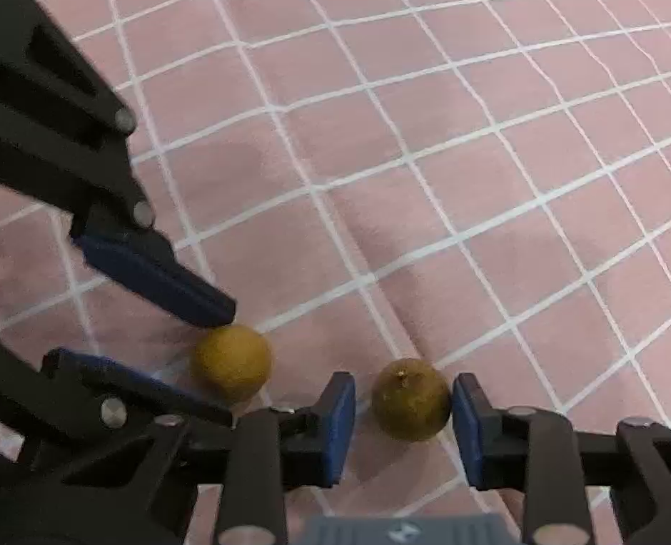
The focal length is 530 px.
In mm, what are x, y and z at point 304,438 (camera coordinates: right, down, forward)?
(-7, 34, 108)

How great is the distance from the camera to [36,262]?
0.17 m

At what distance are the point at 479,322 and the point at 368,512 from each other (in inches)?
3.10

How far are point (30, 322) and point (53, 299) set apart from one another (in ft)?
0.04

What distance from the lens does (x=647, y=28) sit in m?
0.28

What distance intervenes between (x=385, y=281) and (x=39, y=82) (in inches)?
5.13

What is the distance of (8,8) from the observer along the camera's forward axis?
105 mm

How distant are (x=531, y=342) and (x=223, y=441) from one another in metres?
0.13

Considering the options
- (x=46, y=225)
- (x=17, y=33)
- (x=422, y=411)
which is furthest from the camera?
(x=46, y=225)

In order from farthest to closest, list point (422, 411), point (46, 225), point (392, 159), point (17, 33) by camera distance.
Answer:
point (392, 159) > point (46, 225) > point (422, 411) > point (17, 33)

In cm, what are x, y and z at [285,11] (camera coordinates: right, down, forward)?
(-2.6, -12.0, 22.7)

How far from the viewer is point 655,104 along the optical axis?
9.97 inches

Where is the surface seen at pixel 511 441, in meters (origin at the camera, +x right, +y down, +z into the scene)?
(0.036, 0.035, 0.103)

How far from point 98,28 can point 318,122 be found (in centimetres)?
11.4

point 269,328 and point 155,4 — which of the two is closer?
point 269,328

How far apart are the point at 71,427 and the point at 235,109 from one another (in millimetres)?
143

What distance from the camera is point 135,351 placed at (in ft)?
0.55

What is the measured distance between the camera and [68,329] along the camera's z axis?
0.17 meters

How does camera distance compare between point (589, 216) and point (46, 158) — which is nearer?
point (46, 158)

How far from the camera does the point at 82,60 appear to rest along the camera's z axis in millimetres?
127

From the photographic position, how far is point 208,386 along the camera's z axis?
167mm

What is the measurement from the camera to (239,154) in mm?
198

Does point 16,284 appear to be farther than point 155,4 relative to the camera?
No
